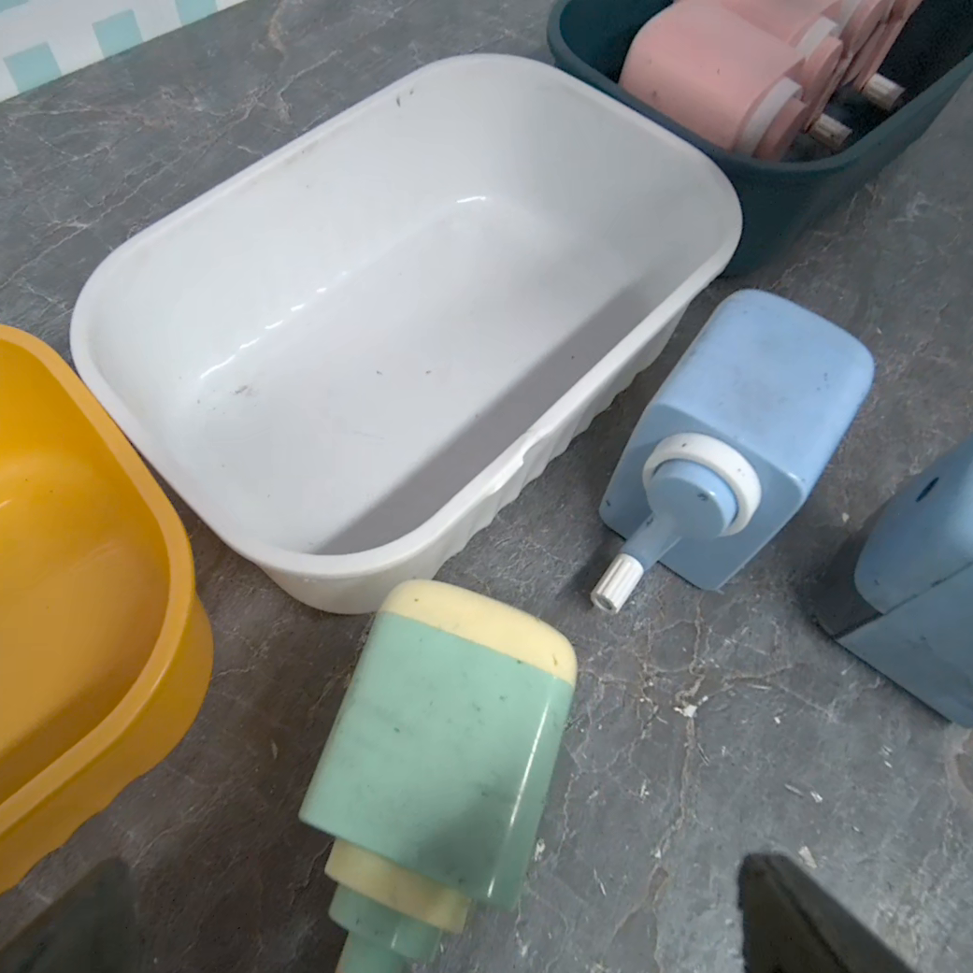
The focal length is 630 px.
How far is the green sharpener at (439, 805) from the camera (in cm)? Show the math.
Real size ≈ 5.1 cm
Endpoints: (317, 765), (535, 838)
Size in the image = √((535 − 317)² + (838 − 765)²) = 230 px
Depth = focal length × real size / size in the image = 630 × 5.1 / 230 = 14.0 cm
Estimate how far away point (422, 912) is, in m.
0.134
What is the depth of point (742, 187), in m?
0.271
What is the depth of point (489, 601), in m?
0.161
